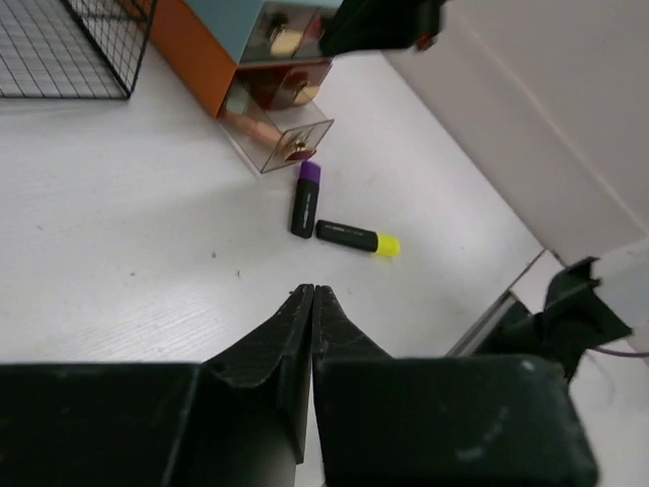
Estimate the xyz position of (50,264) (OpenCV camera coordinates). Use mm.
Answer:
(-200, 11, 284)

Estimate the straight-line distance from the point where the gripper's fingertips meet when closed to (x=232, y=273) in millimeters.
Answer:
222

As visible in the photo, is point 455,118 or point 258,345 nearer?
point 258,345

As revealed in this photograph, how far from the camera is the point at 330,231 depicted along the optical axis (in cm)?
43.4

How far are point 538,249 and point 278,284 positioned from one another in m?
0.53

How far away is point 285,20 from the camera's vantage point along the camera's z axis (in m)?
0.39

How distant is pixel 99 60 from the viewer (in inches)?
16.07

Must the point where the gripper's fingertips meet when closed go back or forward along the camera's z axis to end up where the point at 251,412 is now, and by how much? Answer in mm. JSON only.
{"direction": "back", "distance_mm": 101}

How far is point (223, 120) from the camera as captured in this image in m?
0.45

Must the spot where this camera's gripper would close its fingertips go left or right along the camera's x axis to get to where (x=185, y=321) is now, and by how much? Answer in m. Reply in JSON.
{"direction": "left", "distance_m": 0.107}

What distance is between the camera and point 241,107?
1.429 ft

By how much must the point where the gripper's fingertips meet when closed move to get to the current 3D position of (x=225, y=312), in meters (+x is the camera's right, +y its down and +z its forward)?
(-0.080, 0.037, 0.184)

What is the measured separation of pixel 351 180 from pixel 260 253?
193mm

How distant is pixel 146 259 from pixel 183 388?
0.32 metres

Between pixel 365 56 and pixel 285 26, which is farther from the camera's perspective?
pixel 365 56

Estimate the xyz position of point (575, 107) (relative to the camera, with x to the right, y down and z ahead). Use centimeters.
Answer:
(39.5, -22.6, 62.4)

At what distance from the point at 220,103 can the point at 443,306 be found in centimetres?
34.7

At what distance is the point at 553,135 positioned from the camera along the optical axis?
0.65 metres

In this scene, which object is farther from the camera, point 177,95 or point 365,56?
point 365,56

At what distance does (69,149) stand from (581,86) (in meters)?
0.70

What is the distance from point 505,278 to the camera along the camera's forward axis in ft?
1.92

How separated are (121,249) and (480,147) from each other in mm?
642

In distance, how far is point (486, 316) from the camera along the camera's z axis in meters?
0.52

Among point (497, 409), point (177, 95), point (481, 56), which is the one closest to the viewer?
point (497, 409)

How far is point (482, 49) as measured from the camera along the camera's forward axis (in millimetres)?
683

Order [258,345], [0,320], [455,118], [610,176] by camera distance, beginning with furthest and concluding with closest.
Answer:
[455,118] → [610,176] → [0,320] → [258,345]

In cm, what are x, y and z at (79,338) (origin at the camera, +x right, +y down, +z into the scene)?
(-17.0, 6.1, 26.9)
